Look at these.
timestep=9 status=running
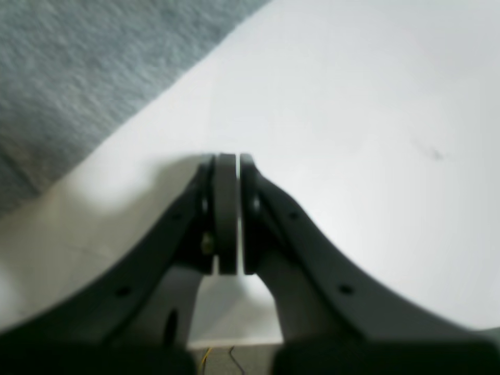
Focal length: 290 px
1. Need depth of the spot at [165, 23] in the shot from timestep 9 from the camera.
4.6 inches.
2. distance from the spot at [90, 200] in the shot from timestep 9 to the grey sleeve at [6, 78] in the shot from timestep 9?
2.2 inches.
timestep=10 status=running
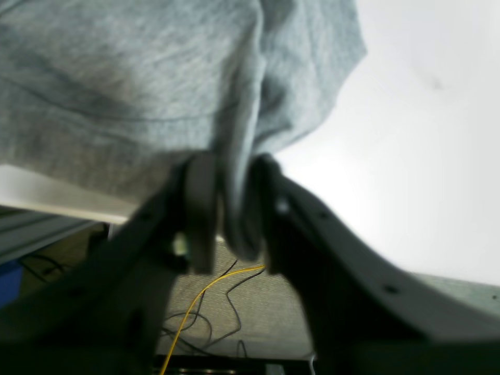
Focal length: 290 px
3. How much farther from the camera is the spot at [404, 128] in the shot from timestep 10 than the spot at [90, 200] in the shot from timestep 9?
1.0 inches.
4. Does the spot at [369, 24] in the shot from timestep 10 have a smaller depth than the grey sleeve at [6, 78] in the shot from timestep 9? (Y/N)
N.
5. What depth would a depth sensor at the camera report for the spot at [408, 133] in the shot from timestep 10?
5.2 inches.
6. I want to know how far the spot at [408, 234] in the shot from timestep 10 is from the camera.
5.3 inches.
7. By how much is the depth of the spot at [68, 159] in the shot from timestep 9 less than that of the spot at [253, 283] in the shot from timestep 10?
28.2 inches.
